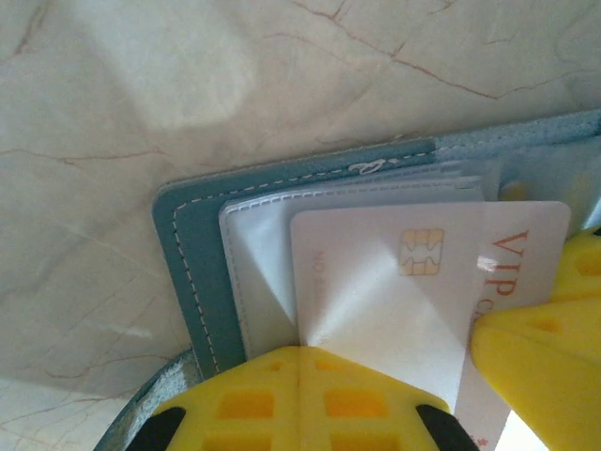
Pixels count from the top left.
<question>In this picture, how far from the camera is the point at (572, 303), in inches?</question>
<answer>2.9in</answer>
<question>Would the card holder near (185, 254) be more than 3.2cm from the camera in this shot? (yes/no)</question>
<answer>Yes</answer>
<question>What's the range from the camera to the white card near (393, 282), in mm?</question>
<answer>81mm</answer>
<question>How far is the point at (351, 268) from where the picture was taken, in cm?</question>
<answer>7.9cm</answer>
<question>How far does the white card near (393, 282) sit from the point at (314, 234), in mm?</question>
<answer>22mm</answer>
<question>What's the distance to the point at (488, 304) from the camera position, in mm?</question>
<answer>83mm</answer>
